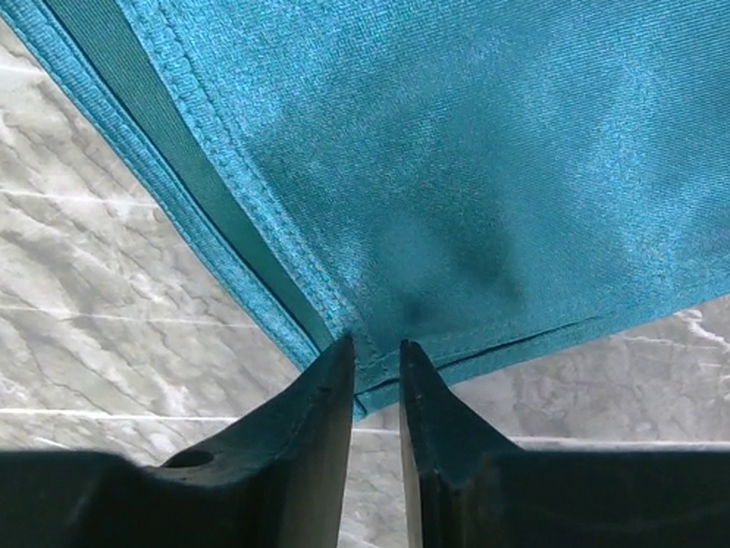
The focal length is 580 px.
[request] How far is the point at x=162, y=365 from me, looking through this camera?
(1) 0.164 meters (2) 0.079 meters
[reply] (1) 0.164 meters
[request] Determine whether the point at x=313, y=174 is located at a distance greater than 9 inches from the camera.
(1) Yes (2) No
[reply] (2) No
